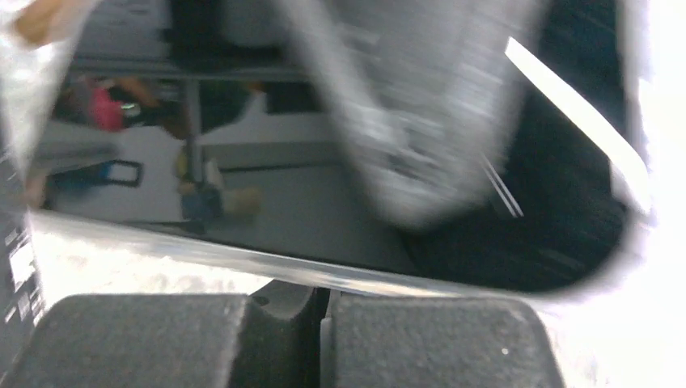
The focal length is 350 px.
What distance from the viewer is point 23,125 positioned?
0.392 meters

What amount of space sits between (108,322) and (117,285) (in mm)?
408

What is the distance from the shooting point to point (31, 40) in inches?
11.65

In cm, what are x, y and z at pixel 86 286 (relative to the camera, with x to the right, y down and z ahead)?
(-26.8, 9.6, 35.3)

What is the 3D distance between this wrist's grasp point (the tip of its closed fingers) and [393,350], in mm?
119

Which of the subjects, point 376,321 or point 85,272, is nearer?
point 376,321

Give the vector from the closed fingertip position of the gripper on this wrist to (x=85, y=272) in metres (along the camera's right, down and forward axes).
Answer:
(-0.266, 0.064, 0.208)

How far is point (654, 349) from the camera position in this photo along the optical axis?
536 millimetres

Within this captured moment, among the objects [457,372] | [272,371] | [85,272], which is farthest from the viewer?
[85,272]

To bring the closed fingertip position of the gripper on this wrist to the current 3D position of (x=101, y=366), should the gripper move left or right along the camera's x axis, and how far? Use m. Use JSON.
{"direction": "left", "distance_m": 0.016}

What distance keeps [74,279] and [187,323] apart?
0.420 m

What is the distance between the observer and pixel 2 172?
1.196ft

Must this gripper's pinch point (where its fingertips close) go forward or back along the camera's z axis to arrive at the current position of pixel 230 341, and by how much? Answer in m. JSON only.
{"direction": "back", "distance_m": 0.115}

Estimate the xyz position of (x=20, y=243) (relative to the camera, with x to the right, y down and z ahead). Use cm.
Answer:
(-32.7, 5.1, 34.5)

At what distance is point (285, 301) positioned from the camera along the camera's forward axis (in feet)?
0.242

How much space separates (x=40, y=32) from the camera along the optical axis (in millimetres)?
288

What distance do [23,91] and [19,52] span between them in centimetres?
6.0

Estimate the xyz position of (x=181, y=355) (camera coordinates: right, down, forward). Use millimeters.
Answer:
(-15, 14, 31)

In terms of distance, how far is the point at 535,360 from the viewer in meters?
0.030

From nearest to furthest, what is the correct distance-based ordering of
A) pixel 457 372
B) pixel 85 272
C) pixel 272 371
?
pixel 457 372, pixel 272 371, pixel 85 272

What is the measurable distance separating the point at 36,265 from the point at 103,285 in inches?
2.43

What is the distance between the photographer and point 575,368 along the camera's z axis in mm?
581

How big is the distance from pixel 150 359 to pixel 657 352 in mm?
743

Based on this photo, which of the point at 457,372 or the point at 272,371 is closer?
the point at 457,372

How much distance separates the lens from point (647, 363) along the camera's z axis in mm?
548

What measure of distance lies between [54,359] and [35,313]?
41.3 cm
